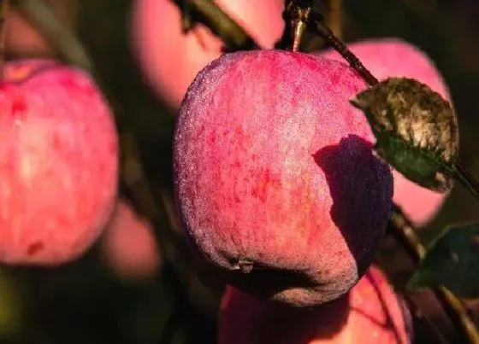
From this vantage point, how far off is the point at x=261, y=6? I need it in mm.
About 942 mm.
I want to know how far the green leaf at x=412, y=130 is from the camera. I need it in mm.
I'd estimate 535 mm.
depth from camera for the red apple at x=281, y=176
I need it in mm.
It's roughly 545 mm from the lens.
